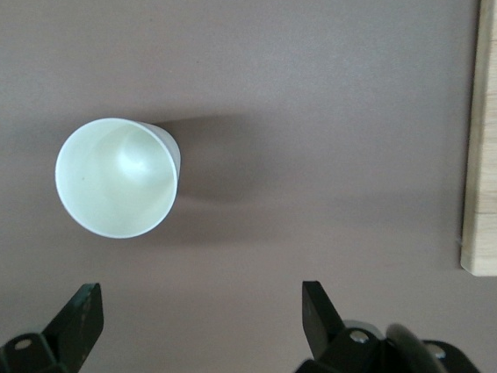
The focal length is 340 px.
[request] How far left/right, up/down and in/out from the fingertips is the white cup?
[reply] 0.078 m left, 0.044 m up and 0.131 m forward
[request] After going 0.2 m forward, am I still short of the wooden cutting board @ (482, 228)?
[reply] nope
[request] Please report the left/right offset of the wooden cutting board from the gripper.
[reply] 0.226 m right
